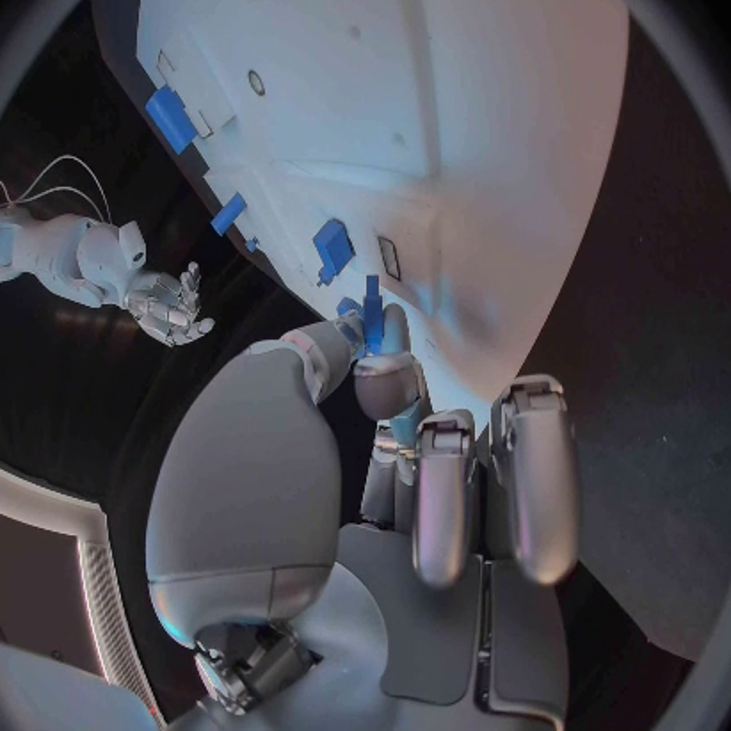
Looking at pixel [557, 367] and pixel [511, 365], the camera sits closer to pixel [557, 367].
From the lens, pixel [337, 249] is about 13.2cm away.
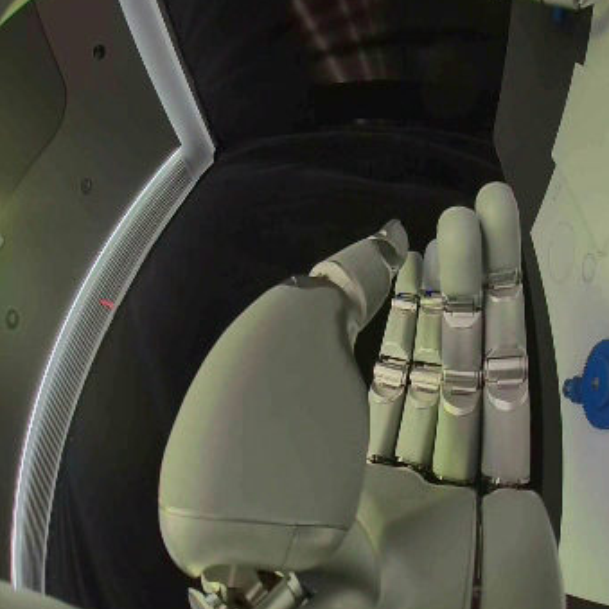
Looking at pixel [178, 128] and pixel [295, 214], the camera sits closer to pixel [295, 214].
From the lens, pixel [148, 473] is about 60.2cm away.
